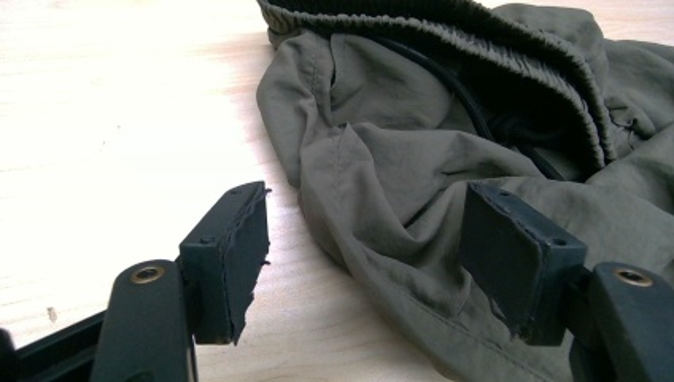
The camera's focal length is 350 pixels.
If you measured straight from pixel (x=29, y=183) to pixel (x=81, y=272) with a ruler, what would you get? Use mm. ~51 mm
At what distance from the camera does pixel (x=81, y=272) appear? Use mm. 135 mm, roughly.
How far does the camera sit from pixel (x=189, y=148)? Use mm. 172 mm.
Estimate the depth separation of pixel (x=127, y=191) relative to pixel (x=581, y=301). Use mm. Just about 89 mm.
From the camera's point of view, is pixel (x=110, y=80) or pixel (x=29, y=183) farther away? Probably pixel (x=110, y=80).
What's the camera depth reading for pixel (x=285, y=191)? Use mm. Its depth is about 168 mm.
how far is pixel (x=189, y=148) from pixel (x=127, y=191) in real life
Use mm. roughly 34 mm
